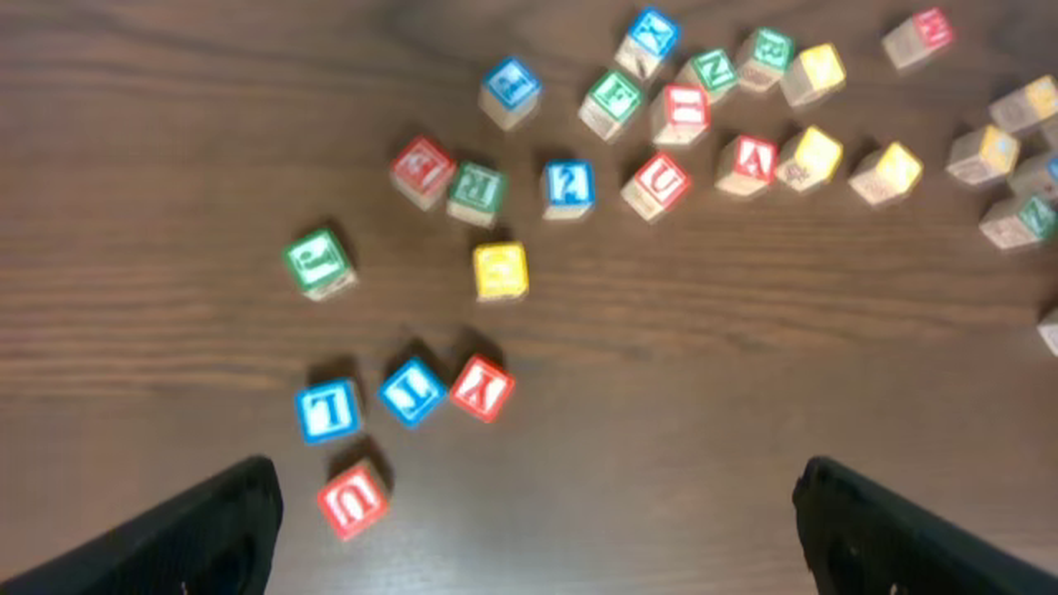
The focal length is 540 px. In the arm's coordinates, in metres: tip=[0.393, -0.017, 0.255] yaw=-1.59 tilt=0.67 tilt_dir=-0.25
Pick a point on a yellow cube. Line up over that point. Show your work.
Yellow cube: at (501, 273)
Going straight down, the gripper lands at: (458, 423)
Gap right in the picture ≈ 0.021 m
Gap up in the picture ≈ 0.093 m
Picture right, in the arm's axes = (cos(yaw), sin(yaw)) = (cos(-1.59), sin(-1.59)) = (-0.019, -1.000)
Picture up, in the arm's axes = (-sin(yaw), cos(yaw)) = (1.000, -0.019)
Move = gap right × picture right + gap up × picture up = 0.021 × (-0.019, -1.000) + 0.093 × (1.000, -0.019) = (0.093, -0.023) m
New position = tip + move = (0.393, -0.017) + (0.093, -0.023) = (0.486, -0.040) m
Distance to move = √(0.093² + (-0.023)²) = 0.096 m
Lined up before moving (within 0.02 m)? 0.096 ≥ 0.02, so no
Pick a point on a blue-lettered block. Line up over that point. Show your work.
Blue-lettered block: at (328, 412)
Going straight down, the gripper lands at: (458, 423)
Gap right in the picture ≈ -0.076 m
Gap up in the picture ≈ 0.007 m
Picture right, in the arm's axes = (cos(yaw), sin(yaw)) = (cos(-1.59), sin(-1.59)) = (-0.019, -1.000)
Picture up, in the arm's axes = (-sin(yaw), cos(yaw)) = (1.000, -0.019)
Move = gap right × picture right + gap up × picture up = -0.076 × (-0.019, -1.000) + 0.007 × (1.000, -0.019) = (0.008, 0.076) m
New position = tip + move = (0.393, -0.017) + (0.008, 0.076) = (0.401, 0.059) m
Distance to move = √(0.008² + 0.076²) = 0.076 m
Lined up before moving (within 0.02 m)? 0.076 ≥ 0.02, so no
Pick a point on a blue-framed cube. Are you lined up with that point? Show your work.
Blue-framed cube: at (567, 174)
Going straight down, the gripper lands at: (458, 423)
Gap right in the picture ≈ 0.063 m
Gap up in the picture ≈ 0.162 m
Picture right, in the arm's axes = (cos(yaw), sin(yaw)) = (cos(-1.59), sin(-1.59)) = (-0.019, -1.000)
Picture up, in the arm's axes = (-sin(yaw), cos(yaw)) = (1.000, -0.019)
Move = gap right × picture right + gap up × picture up = 0.063 × (-0.019, -1.000) + 0.162 × (1.000, -0.019) = (0.161, -0.066) m
New position = tip + move = (0.393, -0.017) + (0.161, -0.066) = (0.554, -0.083) m
Distance to move = √(0.161² + (-0.066)²) = 0.174 m
Lined up (within 0.02 m)? 0.174 ≥ 0.02, so no
